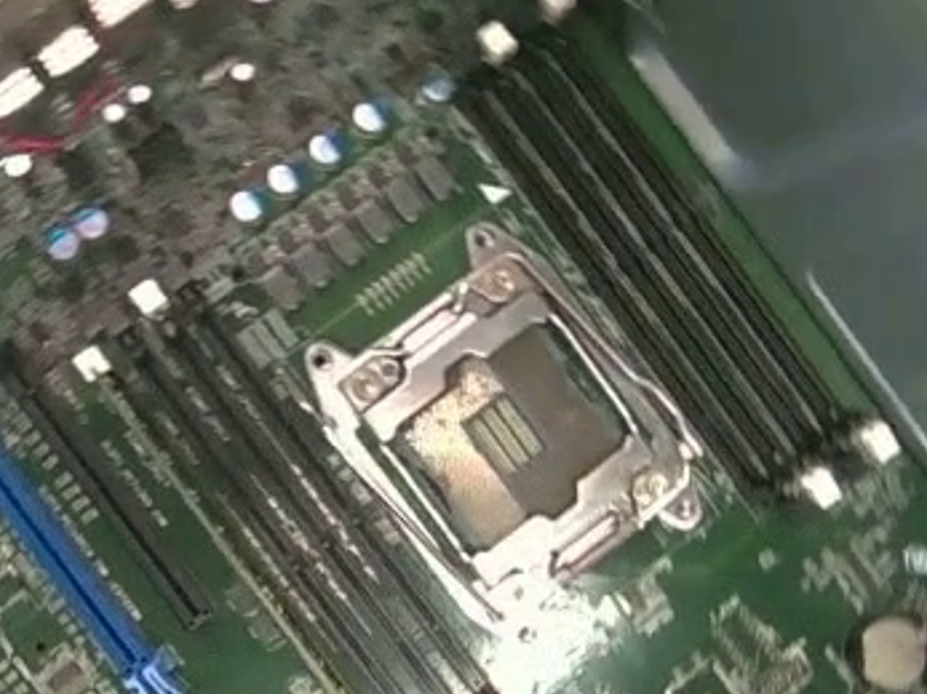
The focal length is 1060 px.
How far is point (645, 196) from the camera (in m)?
0.29
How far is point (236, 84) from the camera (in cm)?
28.9
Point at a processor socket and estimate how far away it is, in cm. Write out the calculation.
Location: (508, 433)
Endpoints: (412, 320), (611, 547)
Apparent size = √((611 − 412)² + (547 − 320)²) = 302 px
Actual size ≈ 8.3 cm
Distance from the camera = focal length × actual size ÷ apparent size = 1060 × 8.3 ÷ 302 = 29.1 cm
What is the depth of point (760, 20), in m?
0.24
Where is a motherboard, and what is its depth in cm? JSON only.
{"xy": [324, 375], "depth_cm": 28.9}
